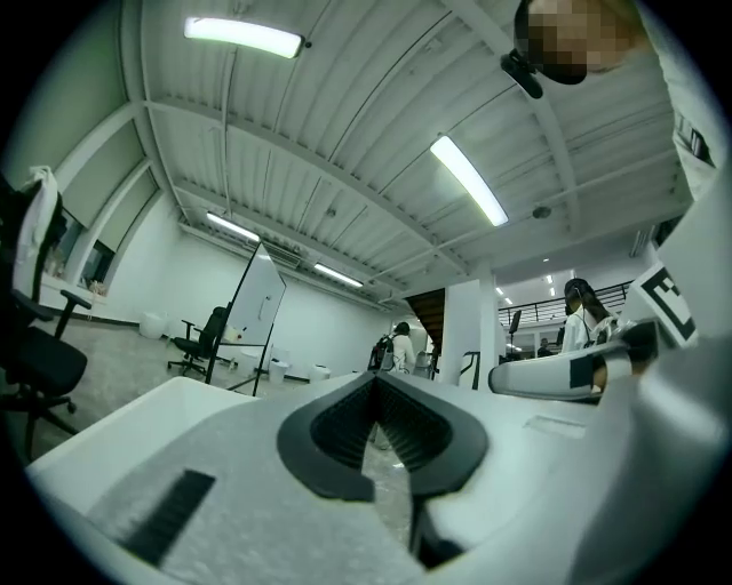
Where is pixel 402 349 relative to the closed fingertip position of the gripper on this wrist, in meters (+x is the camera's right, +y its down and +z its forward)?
(0.343, 0.630, 1.784)

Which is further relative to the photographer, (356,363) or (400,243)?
(356,363)

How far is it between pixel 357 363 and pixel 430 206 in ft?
14.339

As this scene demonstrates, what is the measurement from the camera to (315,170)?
162.9cm

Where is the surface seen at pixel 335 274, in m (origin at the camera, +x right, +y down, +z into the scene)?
(-0.770, -0.319, 3.679)

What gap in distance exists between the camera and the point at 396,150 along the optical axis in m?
1.467

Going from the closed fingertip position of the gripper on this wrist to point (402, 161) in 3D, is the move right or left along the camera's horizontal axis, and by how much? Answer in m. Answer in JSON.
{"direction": "right", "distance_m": 0.317}

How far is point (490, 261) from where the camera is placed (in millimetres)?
2585

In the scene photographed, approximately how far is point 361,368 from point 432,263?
3.537 m

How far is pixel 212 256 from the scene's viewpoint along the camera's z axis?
3202 mm

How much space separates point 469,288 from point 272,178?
403.8 centimetres

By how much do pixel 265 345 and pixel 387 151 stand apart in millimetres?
2751

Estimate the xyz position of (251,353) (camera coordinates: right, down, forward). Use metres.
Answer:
(-2.418, 1.296, 2.947)

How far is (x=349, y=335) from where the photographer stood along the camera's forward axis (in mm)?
4817

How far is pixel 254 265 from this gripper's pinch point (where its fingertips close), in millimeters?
1572

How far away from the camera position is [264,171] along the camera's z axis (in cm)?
189.1

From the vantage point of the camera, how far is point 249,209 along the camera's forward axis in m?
2.607

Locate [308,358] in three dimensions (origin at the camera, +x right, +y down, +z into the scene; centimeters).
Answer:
(-159.9, 175.2, 406.7)

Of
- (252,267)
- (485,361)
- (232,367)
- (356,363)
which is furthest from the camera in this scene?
(356,363)

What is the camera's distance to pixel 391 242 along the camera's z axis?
2.919 m

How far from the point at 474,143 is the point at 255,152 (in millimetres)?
2493

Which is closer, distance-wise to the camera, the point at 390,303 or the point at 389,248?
the point at 389,248

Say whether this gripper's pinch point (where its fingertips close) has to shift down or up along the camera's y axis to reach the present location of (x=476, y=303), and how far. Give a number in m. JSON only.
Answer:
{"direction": "down", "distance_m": 0.238}

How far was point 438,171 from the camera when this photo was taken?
158.9 centimetres

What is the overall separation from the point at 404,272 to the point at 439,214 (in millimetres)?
1789

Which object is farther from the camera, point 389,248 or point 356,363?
point 356,363

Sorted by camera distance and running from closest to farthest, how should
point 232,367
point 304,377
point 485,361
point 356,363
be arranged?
point 485,361 → point 232,367 → point 304,377 → point 356,363
